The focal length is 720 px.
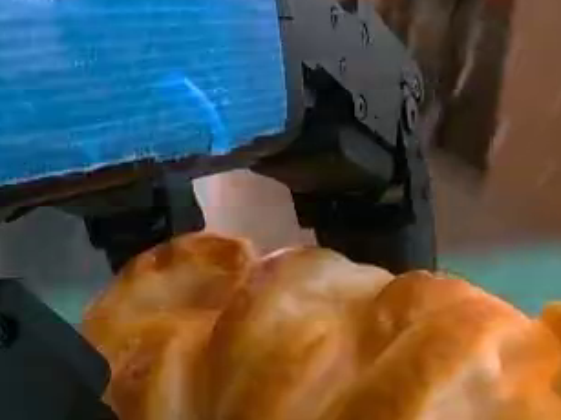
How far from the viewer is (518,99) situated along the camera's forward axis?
221.6 cm

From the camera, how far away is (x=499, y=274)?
49.9cm

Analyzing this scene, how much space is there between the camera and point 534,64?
214.5 centimetres

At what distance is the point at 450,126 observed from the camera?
2696 millimetres

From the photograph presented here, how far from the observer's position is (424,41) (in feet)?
9.53

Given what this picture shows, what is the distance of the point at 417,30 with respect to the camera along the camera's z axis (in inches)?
116.61
